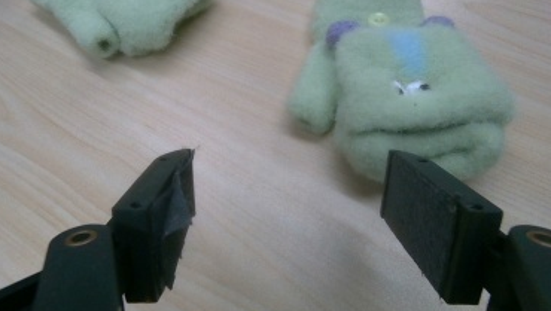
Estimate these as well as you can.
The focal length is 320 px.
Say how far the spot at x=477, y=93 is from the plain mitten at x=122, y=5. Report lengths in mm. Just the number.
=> 173
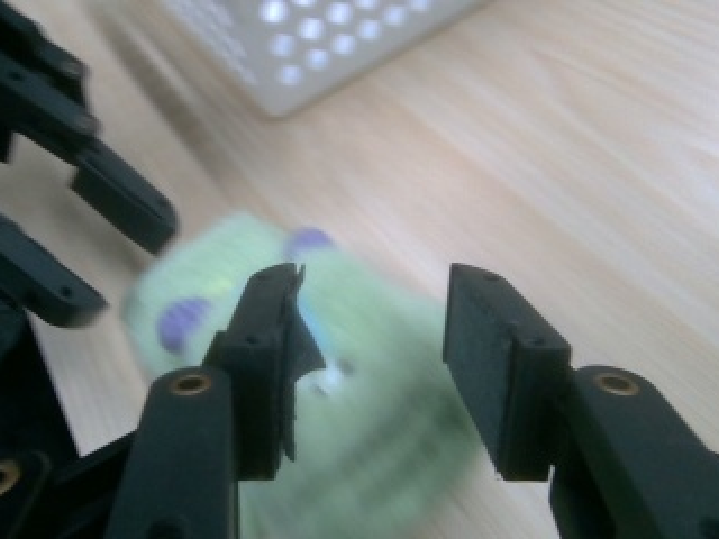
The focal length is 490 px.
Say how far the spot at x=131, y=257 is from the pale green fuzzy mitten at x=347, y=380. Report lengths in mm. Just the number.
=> 126
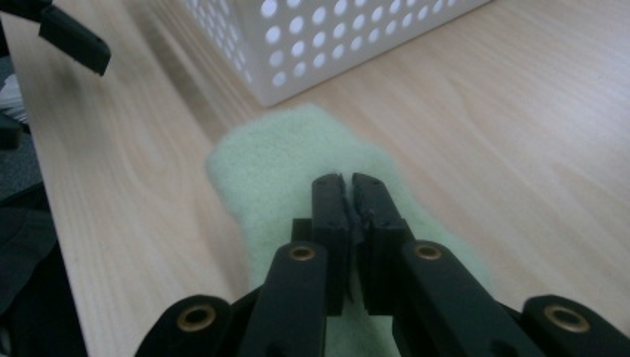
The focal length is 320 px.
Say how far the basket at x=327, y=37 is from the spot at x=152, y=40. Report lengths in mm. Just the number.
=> 158
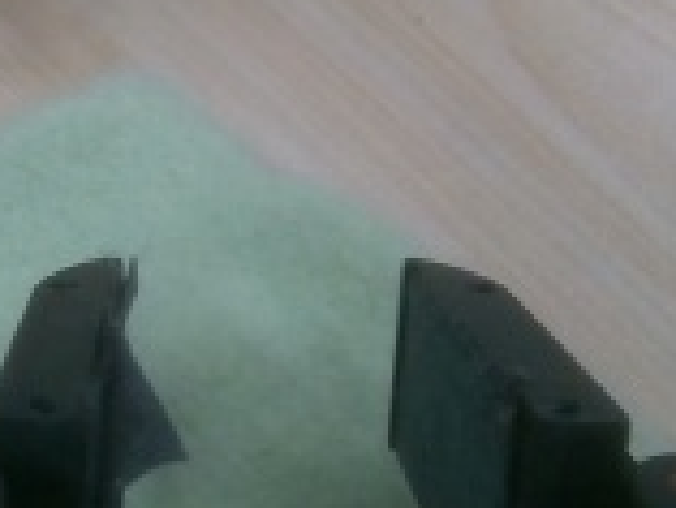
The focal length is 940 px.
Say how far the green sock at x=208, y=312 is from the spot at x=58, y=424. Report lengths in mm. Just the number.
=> 75
